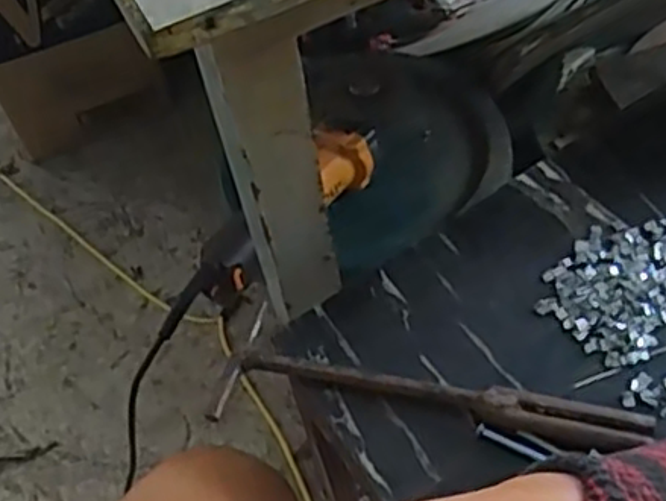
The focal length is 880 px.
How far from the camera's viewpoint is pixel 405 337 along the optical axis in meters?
0.491

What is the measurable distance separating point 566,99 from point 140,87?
724mm

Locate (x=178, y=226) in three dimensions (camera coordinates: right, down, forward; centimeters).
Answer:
(-23.4, -3.6, 132.0)

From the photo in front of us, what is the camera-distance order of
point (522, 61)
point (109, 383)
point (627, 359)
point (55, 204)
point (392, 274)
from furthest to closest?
point (55, 204) → point (109, 383) → point (522, 61) → point (392, 274) → point (627, 359)

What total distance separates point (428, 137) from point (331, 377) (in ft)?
1.643

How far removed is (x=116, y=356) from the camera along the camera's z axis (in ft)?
3.988

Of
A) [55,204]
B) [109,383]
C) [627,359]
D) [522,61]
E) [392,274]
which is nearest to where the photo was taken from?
[627,359]

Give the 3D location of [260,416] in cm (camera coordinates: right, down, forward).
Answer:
(-9.3, 21.3, 112.7)

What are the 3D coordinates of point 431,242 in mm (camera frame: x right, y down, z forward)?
(60, -5, 531)

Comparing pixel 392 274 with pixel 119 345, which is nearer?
pixel 392 274

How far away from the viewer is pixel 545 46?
3.089ft

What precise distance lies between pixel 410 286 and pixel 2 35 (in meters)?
0.943

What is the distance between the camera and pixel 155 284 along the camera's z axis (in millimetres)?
1263

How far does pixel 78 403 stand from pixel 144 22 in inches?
33.77

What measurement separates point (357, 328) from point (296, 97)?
144mm

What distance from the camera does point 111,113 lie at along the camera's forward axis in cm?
144.1

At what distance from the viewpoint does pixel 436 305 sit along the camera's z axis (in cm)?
50.4

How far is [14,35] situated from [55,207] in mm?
270

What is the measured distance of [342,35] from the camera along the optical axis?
3.987ft

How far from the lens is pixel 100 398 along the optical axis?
1.169m

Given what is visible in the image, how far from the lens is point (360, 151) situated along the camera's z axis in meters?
0.853

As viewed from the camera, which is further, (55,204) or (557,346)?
(55,204)

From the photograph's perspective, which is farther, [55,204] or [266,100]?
[55,204]
